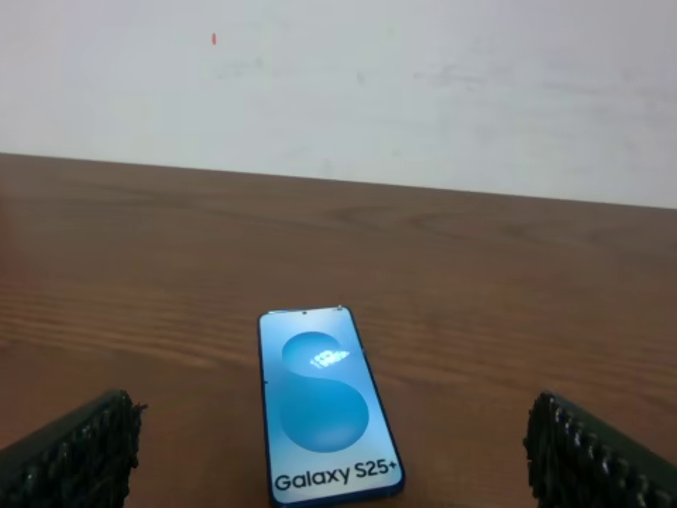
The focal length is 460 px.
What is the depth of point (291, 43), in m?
0.540
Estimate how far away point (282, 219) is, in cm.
51.9
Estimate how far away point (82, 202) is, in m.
0.531
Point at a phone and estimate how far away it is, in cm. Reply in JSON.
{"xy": [332, 457], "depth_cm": 26.0}
